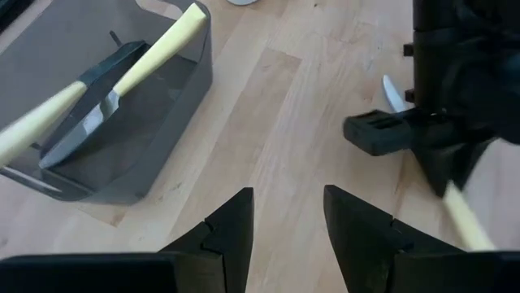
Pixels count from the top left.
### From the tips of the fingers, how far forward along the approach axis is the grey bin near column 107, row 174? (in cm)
About 13.5 centimetres along the axis.

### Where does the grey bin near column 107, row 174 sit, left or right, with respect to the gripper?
The grey bin near column 107, row 174? left.

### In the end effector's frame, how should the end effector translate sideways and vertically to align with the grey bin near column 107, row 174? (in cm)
Shift 16.2 centimetres to the left and 5.5 centimetres down.

